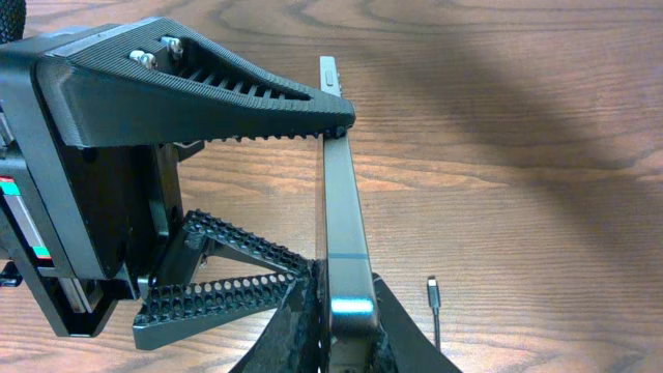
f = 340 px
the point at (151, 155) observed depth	133 millimeters.
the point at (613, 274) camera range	358 millimeters.
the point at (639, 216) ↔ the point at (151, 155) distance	477 millimeters.
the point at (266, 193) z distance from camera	409 millimeters.
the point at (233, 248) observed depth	157 millimeters.
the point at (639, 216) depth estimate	367 millimeters.
